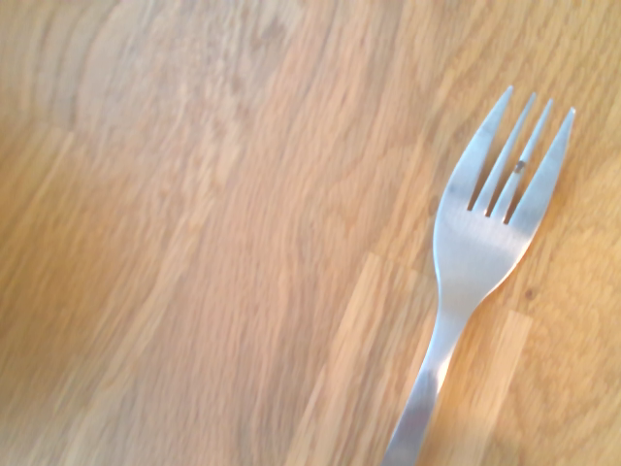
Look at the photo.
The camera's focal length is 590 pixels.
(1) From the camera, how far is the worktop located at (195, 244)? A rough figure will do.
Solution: about 192 millimetres
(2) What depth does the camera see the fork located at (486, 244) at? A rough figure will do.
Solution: about 186 millimetres
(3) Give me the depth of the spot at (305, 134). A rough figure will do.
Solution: about 197 millimetres
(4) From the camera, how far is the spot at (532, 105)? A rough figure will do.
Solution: about 196 millimetres
